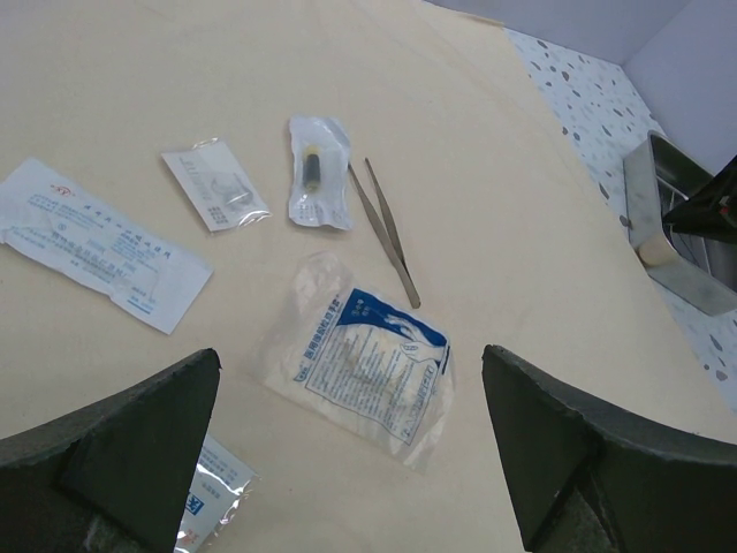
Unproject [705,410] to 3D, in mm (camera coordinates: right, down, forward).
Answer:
(320, 127, 431)

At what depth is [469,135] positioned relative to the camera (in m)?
0.472

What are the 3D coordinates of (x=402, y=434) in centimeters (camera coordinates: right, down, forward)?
(1.6, 9.5, 27.7)

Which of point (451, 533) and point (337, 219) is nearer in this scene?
point (451, 533)

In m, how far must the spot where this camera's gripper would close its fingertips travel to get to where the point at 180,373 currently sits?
0.053

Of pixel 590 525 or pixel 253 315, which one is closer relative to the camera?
pixel 590 525

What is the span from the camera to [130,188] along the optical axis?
0.275 metres

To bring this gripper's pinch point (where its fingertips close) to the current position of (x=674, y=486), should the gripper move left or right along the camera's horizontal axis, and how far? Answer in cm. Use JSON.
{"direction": "right", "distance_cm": 4.7}

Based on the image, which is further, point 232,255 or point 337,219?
point 337,219

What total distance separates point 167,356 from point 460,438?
188mm

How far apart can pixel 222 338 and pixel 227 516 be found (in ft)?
0.305

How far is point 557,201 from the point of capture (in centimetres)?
49.1

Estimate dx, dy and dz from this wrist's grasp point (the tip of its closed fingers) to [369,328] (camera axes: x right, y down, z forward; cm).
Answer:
(0.4, 0.8, 14.9)

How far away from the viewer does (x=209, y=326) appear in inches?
10.12

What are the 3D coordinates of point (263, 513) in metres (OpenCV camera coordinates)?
(-0.057, 0.118, 0.226)

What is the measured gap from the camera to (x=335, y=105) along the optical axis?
0.399 metres

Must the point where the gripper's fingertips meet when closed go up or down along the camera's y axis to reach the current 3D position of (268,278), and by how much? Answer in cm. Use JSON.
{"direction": "up", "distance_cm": 2.6}

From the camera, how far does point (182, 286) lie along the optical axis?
25.9 centimetres

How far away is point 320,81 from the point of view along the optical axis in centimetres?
40.5

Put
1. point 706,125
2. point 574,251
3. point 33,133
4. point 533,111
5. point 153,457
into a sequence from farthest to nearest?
point 706,125, point 533,111, point 574,251, point 33,133, point 153,457

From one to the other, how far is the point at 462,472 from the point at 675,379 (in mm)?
281

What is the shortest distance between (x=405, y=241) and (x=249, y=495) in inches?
8.36

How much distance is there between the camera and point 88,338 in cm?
22.6

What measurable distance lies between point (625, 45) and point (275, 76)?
693 mm

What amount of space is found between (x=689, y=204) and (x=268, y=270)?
1.626 ft

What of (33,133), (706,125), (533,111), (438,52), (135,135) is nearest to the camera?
(33,133)

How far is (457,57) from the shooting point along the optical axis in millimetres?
541
